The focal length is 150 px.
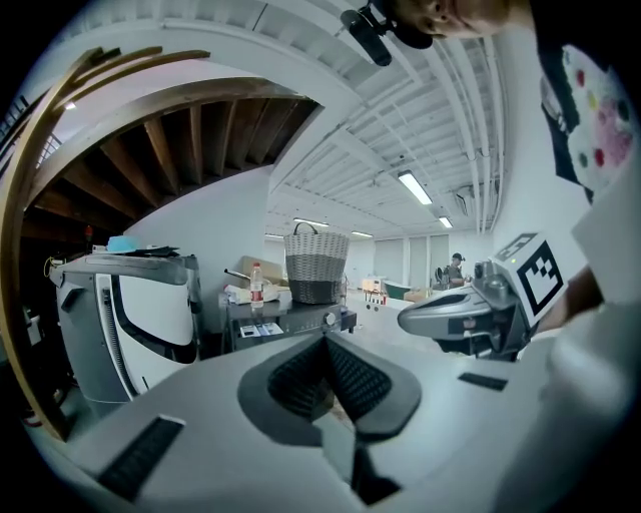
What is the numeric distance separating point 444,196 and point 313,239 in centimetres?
326.9

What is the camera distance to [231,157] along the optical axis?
141.7cm

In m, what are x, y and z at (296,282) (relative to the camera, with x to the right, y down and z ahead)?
(-0.139, 0.157, 0.876)

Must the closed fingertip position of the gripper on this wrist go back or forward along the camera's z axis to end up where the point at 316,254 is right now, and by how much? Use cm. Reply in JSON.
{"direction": "forward", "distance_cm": 71.6}

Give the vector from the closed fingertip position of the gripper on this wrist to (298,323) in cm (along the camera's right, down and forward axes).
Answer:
(-10.9, 26.6, 56.1)

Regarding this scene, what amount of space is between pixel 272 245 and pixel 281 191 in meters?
2.29

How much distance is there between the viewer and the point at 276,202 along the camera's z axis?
3617 mm

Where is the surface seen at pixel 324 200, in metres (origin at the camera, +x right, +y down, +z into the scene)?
(0.083, -1.271, 3.371)

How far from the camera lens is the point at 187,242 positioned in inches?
55.20

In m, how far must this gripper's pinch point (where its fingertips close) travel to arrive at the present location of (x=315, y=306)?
0.73

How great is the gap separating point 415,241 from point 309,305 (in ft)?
18.77

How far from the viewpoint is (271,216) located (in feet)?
14.61

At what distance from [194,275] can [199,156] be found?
1104mm

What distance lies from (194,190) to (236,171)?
0.58m

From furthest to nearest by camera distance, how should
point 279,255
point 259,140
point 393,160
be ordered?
point 279,255
point 393,160
point 259,140

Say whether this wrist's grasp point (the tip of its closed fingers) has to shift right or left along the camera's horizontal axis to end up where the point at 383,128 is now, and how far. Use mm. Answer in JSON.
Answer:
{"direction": "right", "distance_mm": 707}

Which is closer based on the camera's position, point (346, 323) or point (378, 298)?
point (346, 323)

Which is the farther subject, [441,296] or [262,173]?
[262,173]

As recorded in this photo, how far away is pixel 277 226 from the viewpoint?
4586 millimetres

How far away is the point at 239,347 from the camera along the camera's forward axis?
1.317ft

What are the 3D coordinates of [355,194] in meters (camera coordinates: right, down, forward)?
(0.748, -1.316, 3.081)

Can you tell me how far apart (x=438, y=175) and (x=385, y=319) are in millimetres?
2697

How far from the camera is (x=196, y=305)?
3.596 feet

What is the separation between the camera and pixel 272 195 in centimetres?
314.0

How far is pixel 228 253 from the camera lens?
1.72m

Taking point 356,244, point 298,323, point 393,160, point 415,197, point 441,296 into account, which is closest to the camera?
point 441,296
